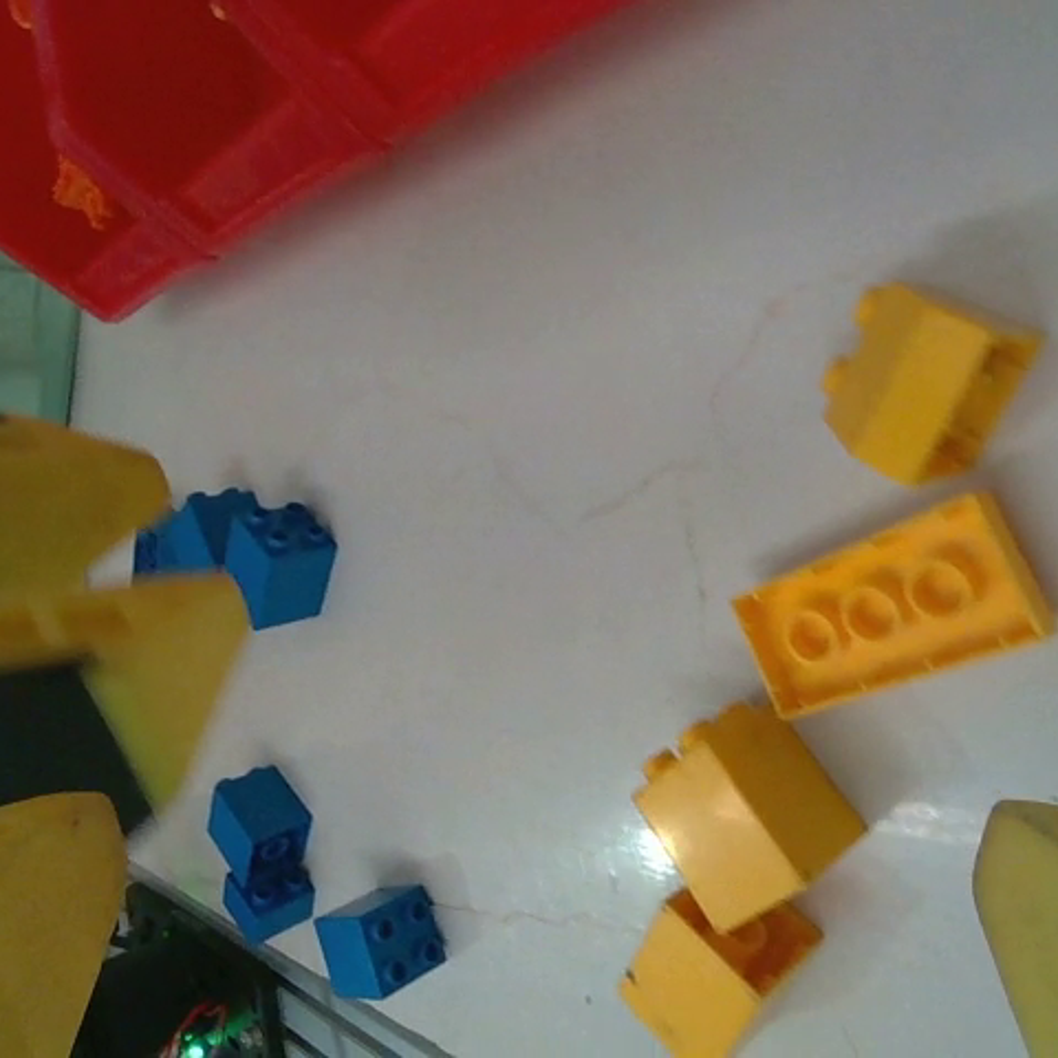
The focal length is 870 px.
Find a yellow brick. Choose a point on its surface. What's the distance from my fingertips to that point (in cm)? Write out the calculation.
Where the fingertips would meet: pixel (550, 838), depth ≈ 9.4 cm
Yellow brick: pixel (935, 594), depth ≈ 18.1 cm
Ahead = object depth - fingertip depth = 18.1 - 9.4 = 8.7 cm
Right of the fingertips ≈ 8.2 cm
Down from the fingertips ≈ -2.0 cm
Total distance = √(ahead² + right² + down²) = √(8.7² + 8.2² + (-2.0)²) = 12.1 cm
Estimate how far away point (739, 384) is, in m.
0.217
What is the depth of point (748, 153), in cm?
20.7
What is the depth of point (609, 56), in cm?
23.1
